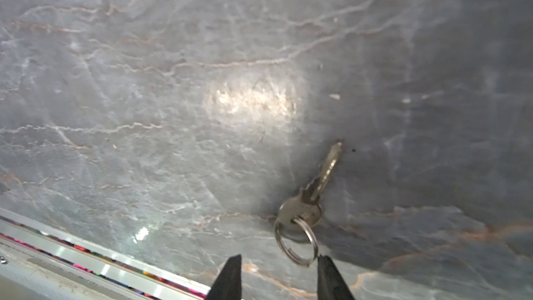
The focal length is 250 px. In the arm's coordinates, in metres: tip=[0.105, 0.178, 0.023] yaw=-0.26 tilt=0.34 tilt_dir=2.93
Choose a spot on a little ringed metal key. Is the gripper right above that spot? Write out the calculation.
Little ringed metal key: at (300, 212)
Going straight down, the gripper lands at: (285, 242)
Offset right in the picture ≈ 0.007 m
Offset up in the picture ≈ 0.018 m
Picture right, in the arm's axes = (cos(yaw), sin(yaw)) = (cos(-0.26), sin(-0.26)) = (0.966, -0.257)
Picture up, in the arm's axes = (-sin(yaw), cos(yaw)) = (0.257, 0.966)
Move = offset right · picture right + offset up · picture up = 0.007 · (0.966, -0.257) + 0.018 · (0.257, 0.966) = (0.011, 0.016) m
Target = tip + move = (0.105, 0.178) + (0.011, 0.016) = (0.116, 0.194) m
Length of the move = √(0.011² + 0.016²) = 0.019 m
Lined up (within 0.02 m)? 0.019 < 0.02, so yes
